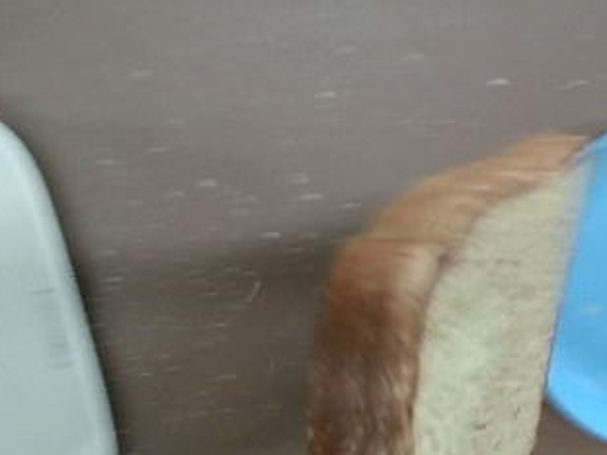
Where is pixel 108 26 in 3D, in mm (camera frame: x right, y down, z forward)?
(-96, -100, 401)

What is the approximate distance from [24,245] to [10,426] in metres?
0.089

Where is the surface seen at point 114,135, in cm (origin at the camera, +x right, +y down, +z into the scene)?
(-9.6, -4.7, 40.9)

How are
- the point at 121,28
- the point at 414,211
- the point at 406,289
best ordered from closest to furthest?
the point at 406,289 → the point at 414,211 → the point at 121,28

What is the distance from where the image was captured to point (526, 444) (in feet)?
0.691

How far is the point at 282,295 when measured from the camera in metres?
0.421

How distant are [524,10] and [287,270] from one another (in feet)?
0.624

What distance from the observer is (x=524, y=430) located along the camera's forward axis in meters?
0.207

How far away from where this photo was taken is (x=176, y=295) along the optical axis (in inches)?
16.57

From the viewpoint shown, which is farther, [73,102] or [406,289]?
[73,102]

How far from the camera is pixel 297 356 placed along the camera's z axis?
0.426 metres

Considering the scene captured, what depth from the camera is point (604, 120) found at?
0.407 meters

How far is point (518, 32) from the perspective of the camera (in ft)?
1.314

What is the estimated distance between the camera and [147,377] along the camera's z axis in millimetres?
427

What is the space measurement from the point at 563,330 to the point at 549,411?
5.2 centimetres

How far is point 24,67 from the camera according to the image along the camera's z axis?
40.3 cm

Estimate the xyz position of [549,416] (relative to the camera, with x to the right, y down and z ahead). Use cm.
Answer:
(14.6, 11.3, 43.1)

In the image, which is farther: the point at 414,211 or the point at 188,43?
the point at 188,43

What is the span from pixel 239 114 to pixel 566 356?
227 millimetres

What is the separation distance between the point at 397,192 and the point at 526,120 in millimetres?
82

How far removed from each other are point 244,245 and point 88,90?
110 mm

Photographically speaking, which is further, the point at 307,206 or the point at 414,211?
the point at 307,206

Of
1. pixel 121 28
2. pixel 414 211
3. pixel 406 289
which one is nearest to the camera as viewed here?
pixel 406 289
